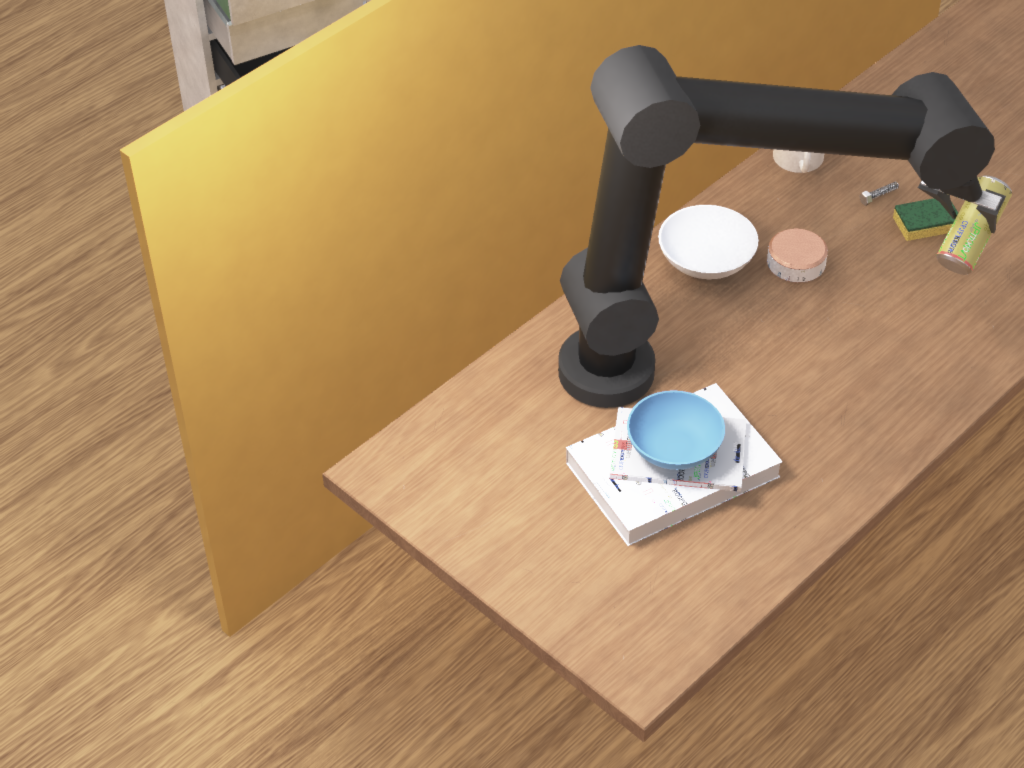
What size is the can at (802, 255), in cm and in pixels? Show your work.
True size: about 8.4 cm
Edges: (768, 251), (826, 259)
Size in the image = sqrt((826 - 768)^2 + (259 - 251)^2) = 59 px
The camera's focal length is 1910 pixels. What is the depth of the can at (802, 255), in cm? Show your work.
Distance = focal length * true size / size in the image = 1910 * 8.4 / 59 = 271.9 cm
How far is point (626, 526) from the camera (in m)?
2.419
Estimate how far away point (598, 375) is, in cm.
259.0
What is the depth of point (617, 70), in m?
2.288
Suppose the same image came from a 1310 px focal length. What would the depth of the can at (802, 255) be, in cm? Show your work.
Distance = focal length * true size / size in the image = 1310 * 8.4 / 59 = 186.5 cm
